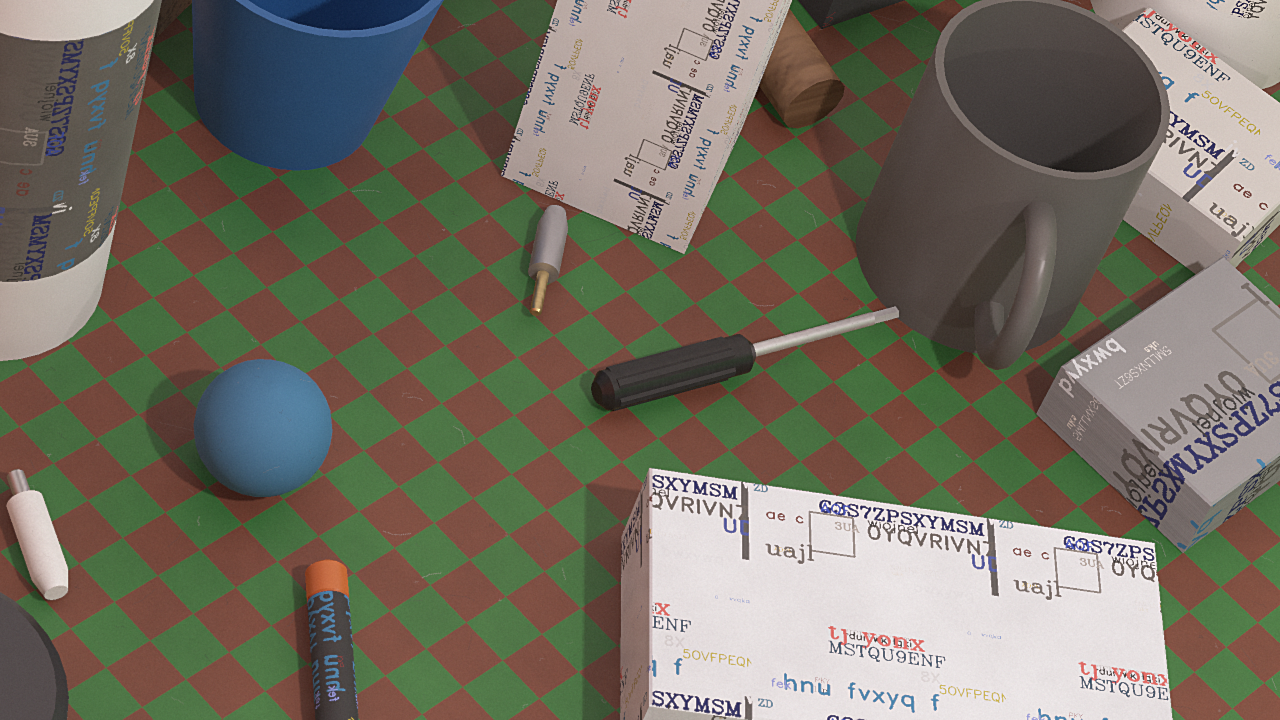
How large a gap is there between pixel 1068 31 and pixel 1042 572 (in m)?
0.20

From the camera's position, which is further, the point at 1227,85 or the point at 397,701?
the point at 1227,85

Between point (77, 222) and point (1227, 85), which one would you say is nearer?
point (77, 222)

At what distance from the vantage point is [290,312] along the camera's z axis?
1.23 metres

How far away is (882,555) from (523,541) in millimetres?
114

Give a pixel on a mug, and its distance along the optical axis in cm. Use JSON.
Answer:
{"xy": [996, 211], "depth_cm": 123.3}

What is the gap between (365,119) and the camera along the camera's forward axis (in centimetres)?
125.4

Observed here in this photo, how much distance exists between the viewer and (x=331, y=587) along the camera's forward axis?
114.7cm

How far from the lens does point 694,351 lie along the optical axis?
1239 mm

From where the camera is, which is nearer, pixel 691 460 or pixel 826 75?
pixel 691 460

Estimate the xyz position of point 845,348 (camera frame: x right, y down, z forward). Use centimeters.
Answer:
(7.0, -0.4, 127.4)

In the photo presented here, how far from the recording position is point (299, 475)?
1158 mm

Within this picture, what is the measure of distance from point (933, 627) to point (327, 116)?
264 millimetres

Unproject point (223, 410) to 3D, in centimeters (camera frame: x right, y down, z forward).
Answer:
(-12.7, 1.5, 115.0)

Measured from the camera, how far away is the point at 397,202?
1.27 meters

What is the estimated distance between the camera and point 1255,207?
1.32 m

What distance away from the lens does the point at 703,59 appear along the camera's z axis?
3.986 feet

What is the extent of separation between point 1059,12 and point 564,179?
0.18 metres
